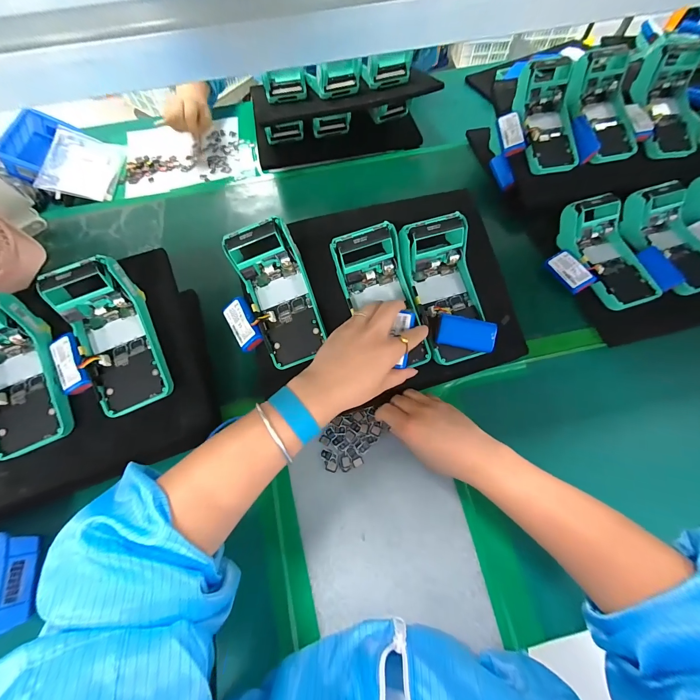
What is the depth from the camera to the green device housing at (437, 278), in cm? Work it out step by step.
Opposite edges: (429, 218), (457, 363)
Actual size across the line of sight: about 17.4 cm
Size in the image = sqrt((457 - 429)^2 + (363 - 218)^2) = 148 px
Focal length: about 310 px
Depth = focal length * actual size / size in the image = 310 * 17.4 / 148 = 36.4 cm
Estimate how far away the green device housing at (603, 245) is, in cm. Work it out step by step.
Opposite edges: (579, 200), (628, 308)
Actual size across the line of sight: about 17.7 cm
Size in the image = sqrt((628 - 579)^2 + (308 - 200)^2) = 119 px
Depth = focal length * actual size / size in the image = 310 * 17.7 / 119 = 46.1 cm
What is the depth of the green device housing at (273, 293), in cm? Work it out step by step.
Opposite edges: (250, 226), (309, 360)
Actual size across the line of sight: about 18.4 cm
Size in the image = sqrt((309 - 250)^2 + (360 - 226)^2) = 146 px
Depth = focal length * actual size / size in the image = 310 * 18.4 / 146 = 39.1 cm
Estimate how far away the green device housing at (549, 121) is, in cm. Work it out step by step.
Opposite edges: (544, 56), (551, 174)
Actual size across the line of sight: about 19.9 cm
Size in the image = sqrt((551 - 544)^2 + (174 - 56)^2) = 118 px
Depth = focal length * actual size / size in the image = 310 * 19.9 / 118 = 52.3 cm
